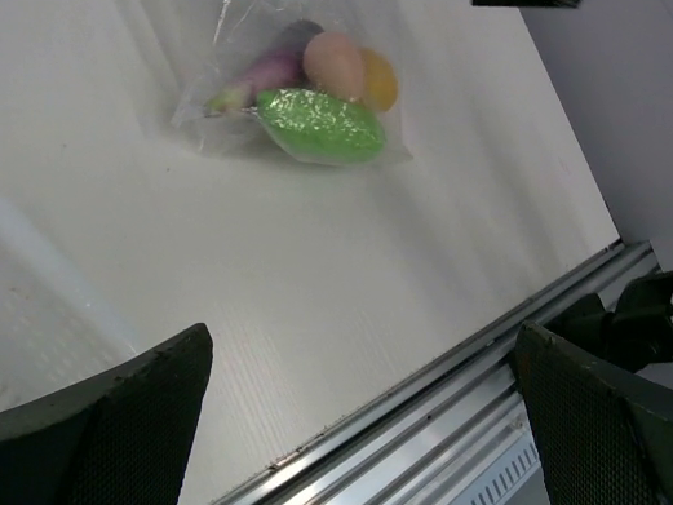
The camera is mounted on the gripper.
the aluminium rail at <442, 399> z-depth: 0.464 m
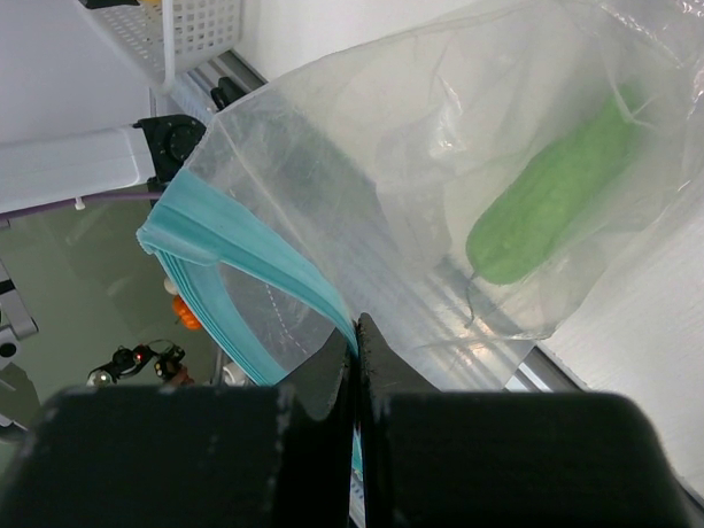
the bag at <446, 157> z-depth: 0.381 m
